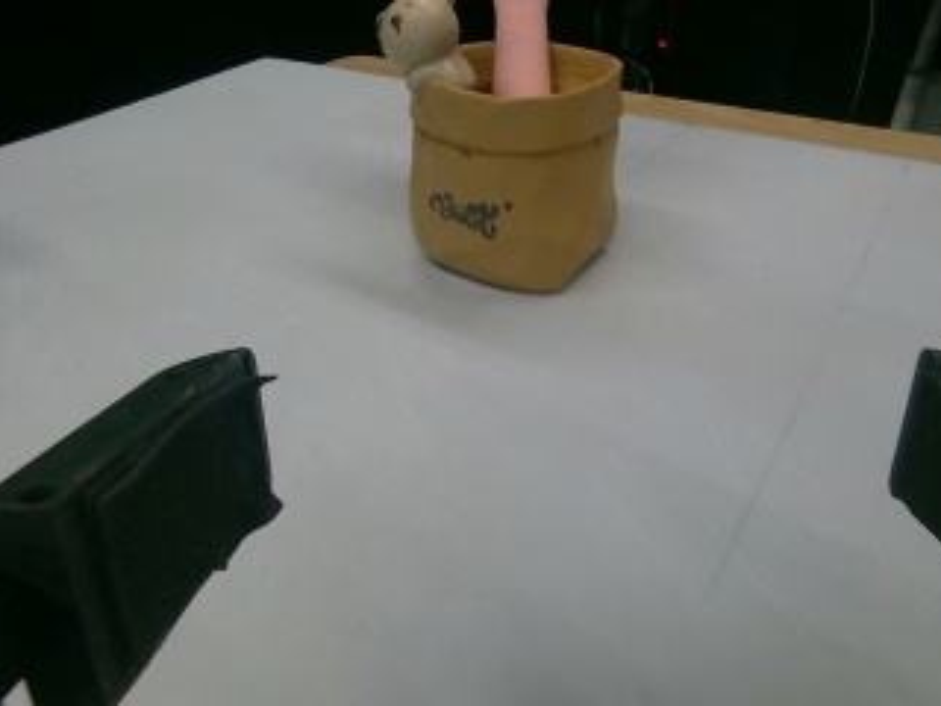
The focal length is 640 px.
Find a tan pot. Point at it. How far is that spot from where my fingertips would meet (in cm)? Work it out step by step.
Where the fingertips would meet: pixel (575, 389), depth ≈ 11.2 cm
Tan pot: pixel (510, 177), depth ≈ 22.0 cm
Ahead = object depth - fingertip depth = 22.0 - 11.2 = 10.8 cm
Right of the fingertips ≈ -1.4 cm
Down from the fingertips ≈ -6.7 cm
Distance = sqrt(ahead^2 + right^2 + down^2) = sqrt(10.8^2 + (-1.4)^2 + (-6.7)^2) = 12.8 cm
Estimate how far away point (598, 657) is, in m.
0.141
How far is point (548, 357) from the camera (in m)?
0.221
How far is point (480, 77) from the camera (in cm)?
26.0
